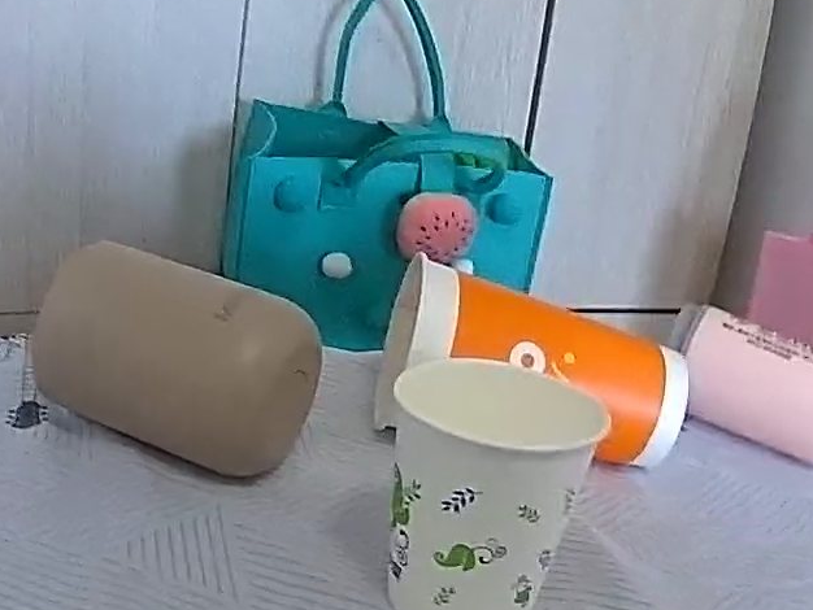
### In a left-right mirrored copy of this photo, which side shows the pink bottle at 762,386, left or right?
left

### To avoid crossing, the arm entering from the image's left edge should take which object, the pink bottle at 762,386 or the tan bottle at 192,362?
the tan bottle

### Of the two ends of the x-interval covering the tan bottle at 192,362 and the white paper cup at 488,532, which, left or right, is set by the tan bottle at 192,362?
left

